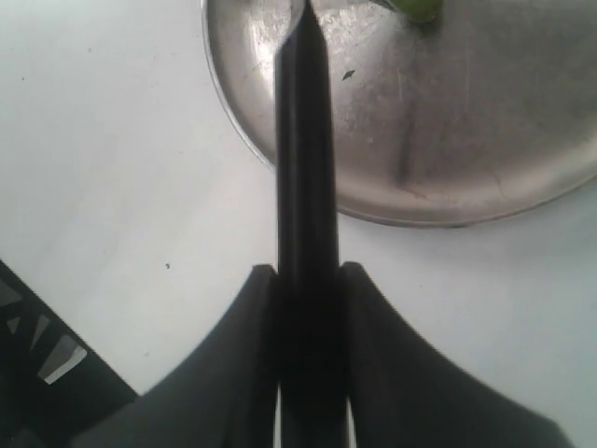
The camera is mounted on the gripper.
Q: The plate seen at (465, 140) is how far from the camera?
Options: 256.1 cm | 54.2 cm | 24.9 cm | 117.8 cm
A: 24.9 cm
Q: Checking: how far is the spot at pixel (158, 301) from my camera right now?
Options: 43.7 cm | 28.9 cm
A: 28.9 cm
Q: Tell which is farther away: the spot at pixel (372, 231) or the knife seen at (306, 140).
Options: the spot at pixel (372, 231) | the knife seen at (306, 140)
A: the spot at pixel (372, 231)
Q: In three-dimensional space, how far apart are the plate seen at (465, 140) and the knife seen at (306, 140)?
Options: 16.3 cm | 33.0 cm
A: 16.3 cm
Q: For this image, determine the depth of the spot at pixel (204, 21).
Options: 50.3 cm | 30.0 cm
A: 30.0 cm
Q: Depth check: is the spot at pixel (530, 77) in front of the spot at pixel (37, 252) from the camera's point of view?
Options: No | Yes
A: Yes
